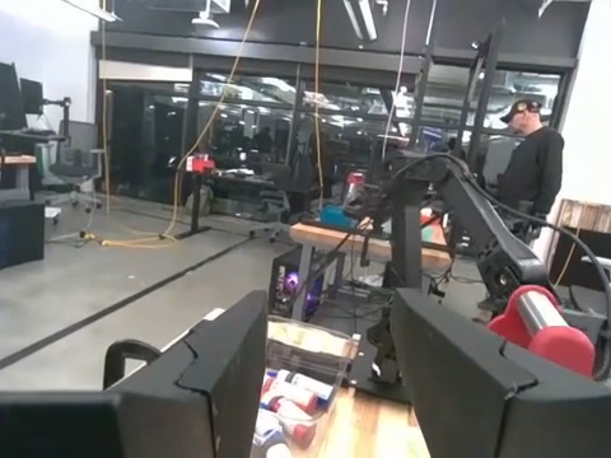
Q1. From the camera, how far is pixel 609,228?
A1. 4.22 metres

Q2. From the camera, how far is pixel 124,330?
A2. 2.52 metres

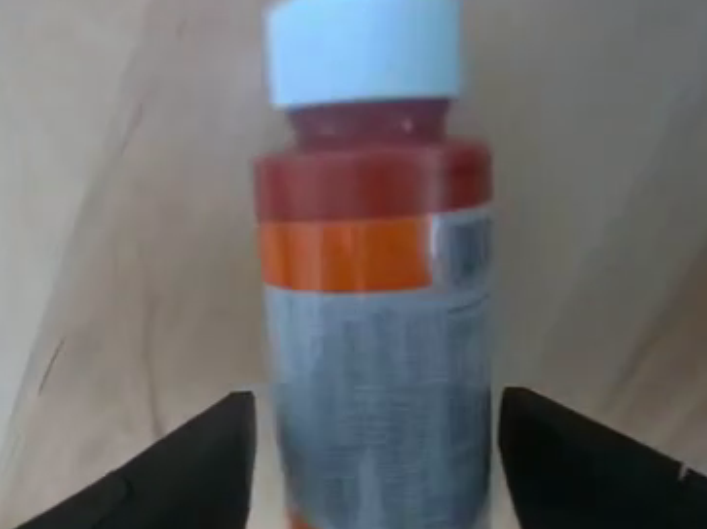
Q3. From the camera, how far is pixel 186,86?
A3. 0.11 metres

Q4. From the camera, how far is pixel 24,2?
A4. 0.10 metres

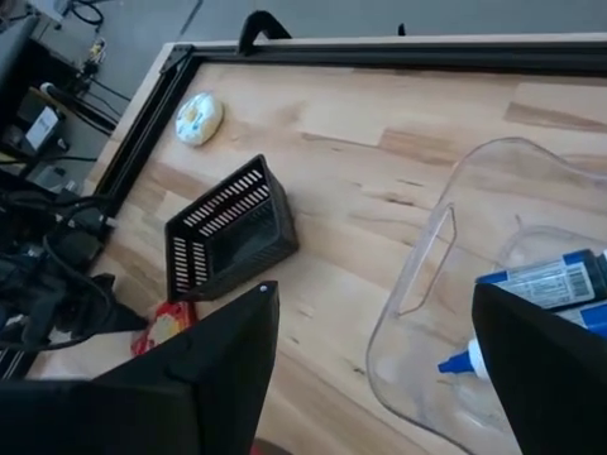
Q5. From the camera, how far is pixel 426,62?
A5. 0.42 metres

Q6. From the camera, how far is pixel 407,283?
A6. 0.35 metres

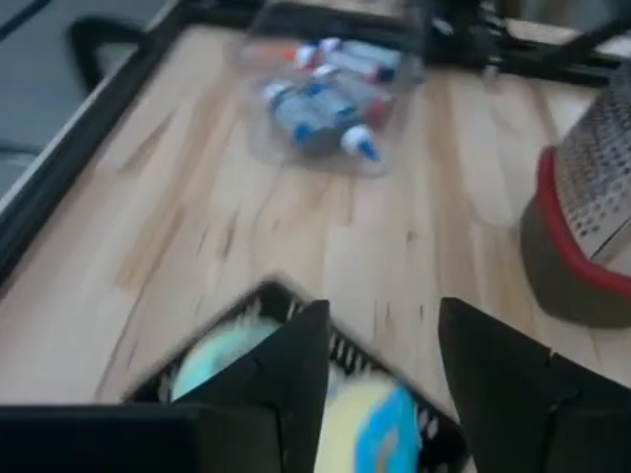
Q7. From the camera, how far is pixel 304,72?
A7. 0.50 metres

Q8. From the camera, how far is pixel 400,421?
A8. 0.21 metres

